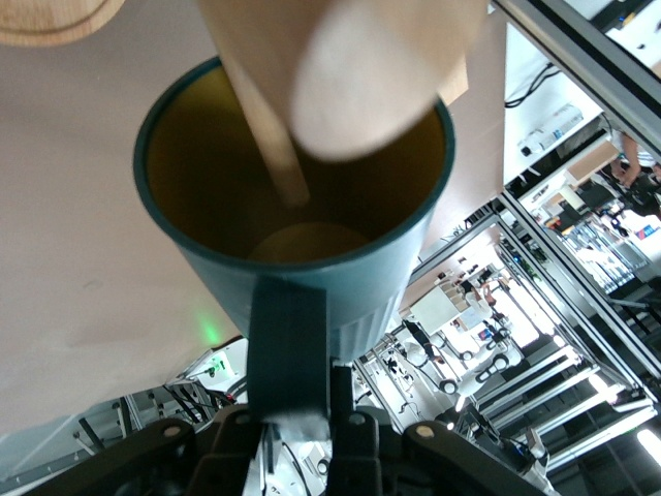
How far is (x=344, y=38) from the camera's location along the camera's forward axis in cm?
7.9

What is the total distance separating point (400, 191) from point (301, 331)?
0.07 metres

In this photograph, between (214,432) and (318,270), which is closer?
(318,270)

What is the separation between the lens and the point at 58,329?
1.962ft

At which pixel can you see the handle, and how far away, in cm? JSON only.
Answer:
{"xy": [290, 335], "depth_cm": 9.5}

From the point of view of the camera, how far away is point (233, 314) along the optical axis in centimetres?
12.1

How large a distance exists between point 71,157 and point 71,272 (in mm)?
199

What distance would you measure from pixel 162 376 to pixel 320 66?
1.19 meters

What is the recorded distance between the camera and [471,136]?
919 mm

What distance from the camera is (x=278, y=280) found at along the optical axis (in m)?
0.09

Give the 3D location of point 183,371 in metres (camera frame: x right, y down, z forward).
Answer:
(-0.444, 0.351, 1.177)

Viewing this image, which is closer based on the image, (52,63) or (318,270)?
(318,270)

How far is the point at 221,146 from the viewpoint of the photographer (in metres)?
0.14

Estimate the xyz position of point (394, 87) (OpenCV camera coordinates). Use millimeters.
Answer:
(13, -36, 88)

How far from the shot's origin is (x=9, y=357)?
58.3 cm

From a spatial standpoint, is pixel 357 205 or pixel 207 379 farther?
pixel 207 379

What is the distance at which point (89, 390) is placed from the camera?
86.8 centimetres

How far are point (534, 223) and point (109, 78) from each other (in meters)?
1.77

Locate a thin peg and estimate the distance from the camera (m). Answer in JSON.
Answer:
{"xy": [268, 133], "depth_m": 0.119}
